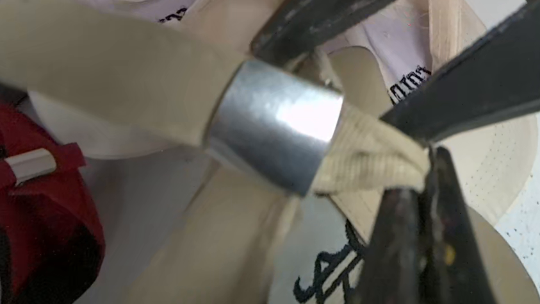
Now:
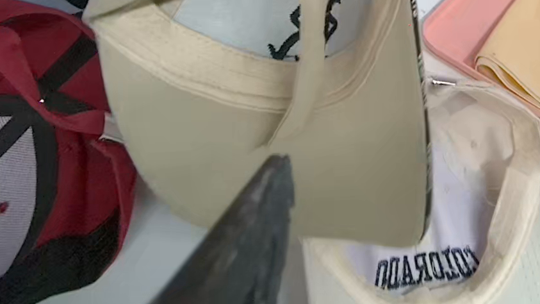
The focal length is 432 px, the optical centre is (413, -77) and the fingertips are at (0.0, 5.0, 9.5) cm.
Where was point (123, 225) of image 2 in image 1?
[95, 231]
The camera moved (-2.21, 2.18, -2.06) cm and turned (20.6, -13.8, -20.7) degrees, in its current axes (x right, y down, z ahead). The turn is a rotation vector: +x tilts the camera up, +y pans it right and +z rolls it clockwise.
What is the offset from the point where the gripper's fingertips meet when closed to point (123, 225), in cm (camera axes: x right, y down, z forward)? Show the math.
Same point in image 1: (95, 231)
Lens distortion: small, but non-square pixels can throw off triangulation
Estimated depth ≈ 26.0 cm
Right of the camera ≈ -17.5 cm
Down from the camera ≈ 17.0 cm
From the fingertips = (right, down, depth) - fingertips = (-17.5, 17.0, 26.0) - (0.0, 5.0, 9.5) = (-17.5, 12.0, 16.5) cm
Between the fingers? no
